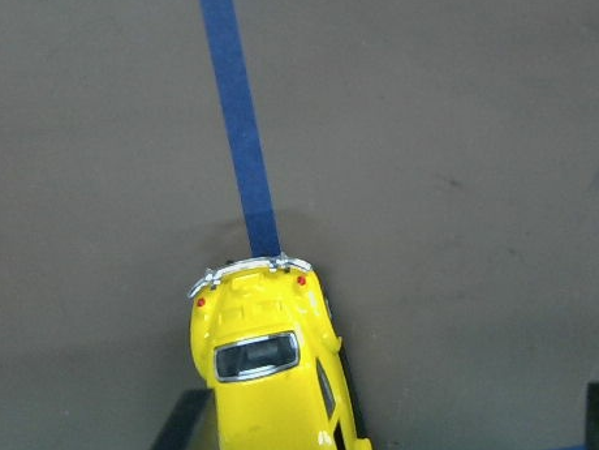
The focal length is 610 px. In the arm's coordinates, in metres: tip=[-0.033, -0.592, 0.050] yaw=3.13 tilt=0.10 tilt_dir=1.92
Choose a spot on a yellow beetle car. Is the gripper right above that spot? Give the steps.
Yellow beetle car: pixel (264, 342)
Spot straight below the gripper: (381, 313)
Error right in the picture ≈ -0.037 m
Error up in the picture ≈ 0.006 m, after correcting for the viewing angle (in raw pixels, the point is below the landing spot)
Picture right, in the arm's axes = (cos(yaw), sin(yaw)) = (cos(3.13), sin(3.13)) = (-1.000, 0.012)
Picture up, in the arm's axes = (-sin(yaw), cos(yaw)) = (-0.012, -1.000)
Move = error right × picture right + error up × picture up = -0.037 × (-1.000, 0.012) + 0.006 × (-0.012, -1.000) = (0.037, -0.006) m
Goal = tip + move = (-0.033, -0.592) + (0.037, -0.006) = (0.004, -0.598) m
Distance to move = √(0.037² + (-0.006)²) = 0.037 m
Lined up (within 0.02 m)? 0.037 ≥ 0.02, so no
